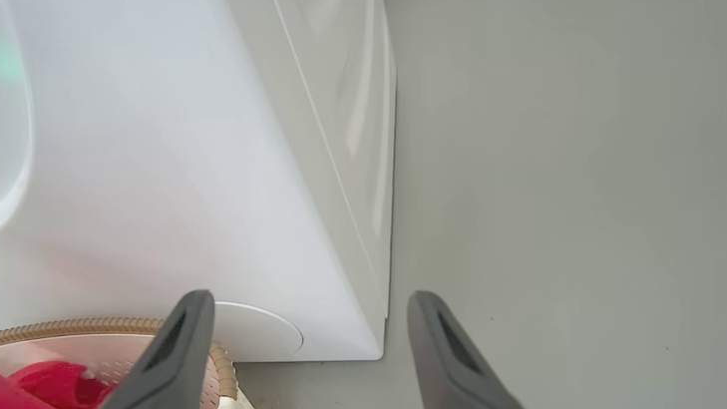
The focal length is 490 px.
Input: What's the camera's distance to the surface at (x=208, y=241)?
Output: 0.285 m.
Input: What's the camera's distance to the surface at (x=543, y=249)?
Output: 0.471 m.
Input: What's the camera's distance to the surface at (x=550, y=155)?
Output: 0.546 m.
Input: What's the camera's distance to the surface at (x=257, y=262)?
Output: 0.300 m.
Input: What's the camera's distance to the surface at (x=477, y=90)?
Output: 0.646 m.
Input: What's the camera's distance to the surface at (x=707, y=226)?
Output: 0.450 m.
